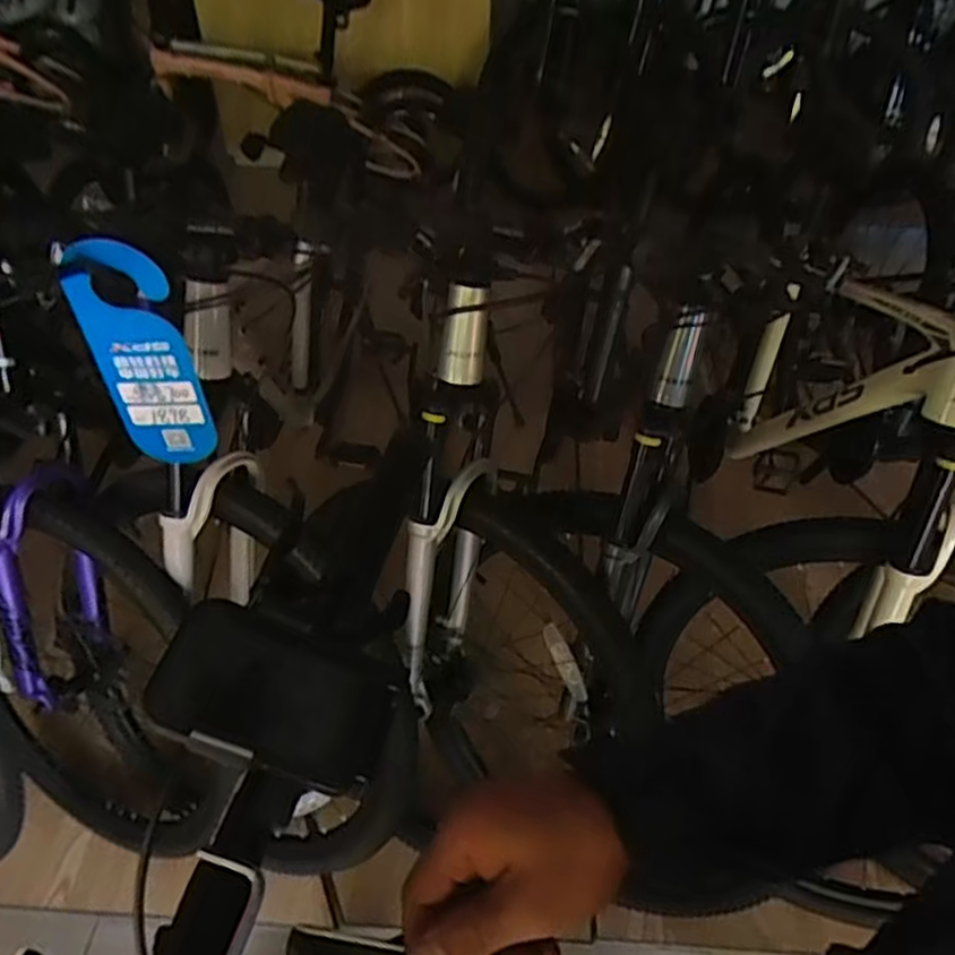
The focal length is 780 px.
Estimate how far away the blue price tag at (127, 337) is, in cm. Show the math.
Opposite edges: (92, 237), (195, 464)
Actual size ≈ 24.7 cm
Apparent size = sqrt((195 - 92)^2 + (464 - 237)^2) = 249 px
Depth = focal length * actual size / apparent size = 780 * 24.7 / 249 = 77.4 cm
